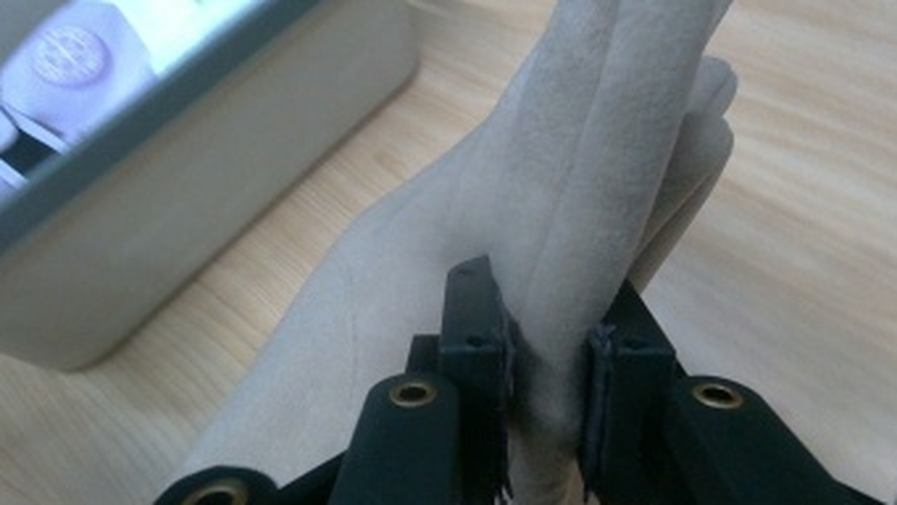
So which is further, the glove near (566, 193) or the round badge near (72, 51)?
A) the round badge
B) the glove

A

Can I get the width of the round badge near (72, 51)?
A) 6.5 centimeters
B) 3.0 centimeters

B

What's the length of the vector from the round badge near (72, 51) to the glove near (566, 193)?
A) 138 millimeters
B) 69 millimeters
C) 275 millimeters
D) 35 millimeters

C

